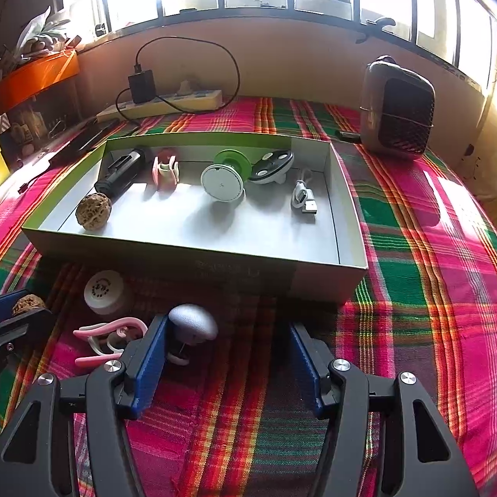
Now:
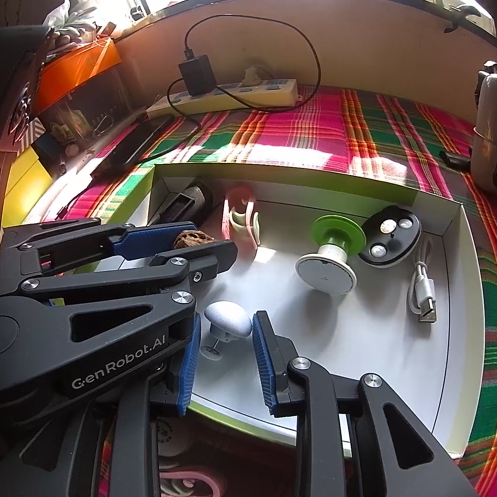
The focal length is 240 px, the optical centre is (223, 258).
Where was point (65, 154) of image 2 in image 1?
[22, 153]
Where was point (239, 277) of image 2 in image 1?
[163, 200]
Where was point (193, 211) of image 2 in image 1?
[131, 163]
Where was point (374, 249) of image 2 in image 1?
[259, 173]
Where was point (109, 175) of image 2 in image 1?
[64, 160]
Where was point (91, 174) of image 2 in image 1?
[49, 161]
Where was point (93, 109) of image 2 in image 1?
[50, 114]
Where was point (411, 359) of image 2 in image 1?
[301, 235]
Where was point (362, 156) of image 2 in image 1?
hidden
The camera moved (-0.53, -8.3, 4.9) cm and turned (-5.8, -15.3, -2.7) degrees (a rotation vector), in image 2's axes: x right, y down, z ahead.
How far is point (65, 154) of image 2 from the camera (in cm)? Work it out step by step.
In image 1: (22, 153)
Lens distortion: too large to triangulate
Depth ~ 41.6 cm
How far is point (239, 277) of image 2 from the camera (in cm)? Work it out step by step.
In image 1: (163, 200)
Lens distortion: small
With the camera's turn undone = (163, 200) rotated by (5.8, 15.3, 2.7) degrees = (231, 174)
Disparity in y = 174 - 277 = -103 px
Pixels from centre = 174 - 258 = -84 px
Depth = (focal length * move down - pixels from centre * move ahead) / disparity = (240 * (-8.3) - (-84) * 4.9) / (-103) = (-1992 - (-411.6)) / (-103) = -1580.4 / (-103) = 15.3 cm
